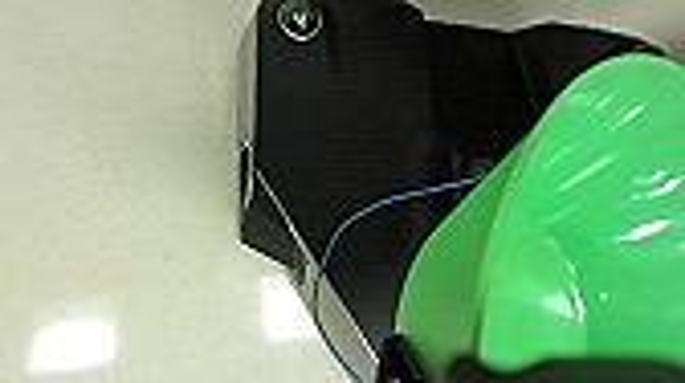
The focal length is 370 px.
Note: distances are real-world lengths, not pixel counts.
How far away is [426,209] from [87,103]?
0.658 meters

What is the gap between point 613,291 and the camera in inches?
7.19

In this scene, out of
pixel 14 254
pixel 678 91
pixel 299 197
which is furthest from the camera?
pixel 14 254

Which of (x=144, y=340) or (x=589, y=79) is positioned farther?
(x=144, y=340)

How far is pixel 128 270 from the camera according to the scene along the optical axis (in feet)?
2.218

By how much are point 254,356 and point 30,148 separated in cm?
55.8

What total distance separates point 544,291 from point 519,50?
50.1 cm

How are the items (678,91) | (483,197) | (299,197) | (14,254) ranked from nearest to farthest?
(483,197) → (678,91) → (299,197) → (14,254)

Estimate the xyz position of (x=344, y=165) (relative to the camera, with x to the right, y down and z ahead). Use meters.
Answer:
(0.003, -0.031, 0.423)

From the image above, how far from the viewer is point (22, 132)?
2.185ft

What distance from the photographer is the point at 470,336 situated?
10.9cm

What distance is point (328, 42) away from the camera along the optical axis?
0.466m

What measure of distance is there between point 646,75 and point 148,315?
0.761 meters

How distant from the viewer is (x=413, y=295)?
152 millimetres

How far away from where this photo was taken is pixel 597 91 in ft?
0.511

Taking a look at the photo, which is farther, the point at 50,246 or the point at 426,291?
the point at 50,246

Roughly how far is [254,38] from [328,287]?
31.0 cm

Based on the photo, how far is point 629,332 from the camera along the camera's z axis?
0.177 m

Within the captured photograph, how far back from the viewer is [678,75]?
154 millimetres

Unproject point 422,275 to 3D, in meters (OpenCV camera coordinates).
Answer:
(0.033, 0.035, 0.153)

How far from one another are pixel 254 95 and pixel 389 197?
19.6 centimetres

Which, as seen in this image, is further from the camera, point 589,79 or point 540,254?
point 540,254

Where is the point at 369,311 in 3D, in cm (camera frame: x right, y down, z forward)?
(2.8, 12.6, 38.7)
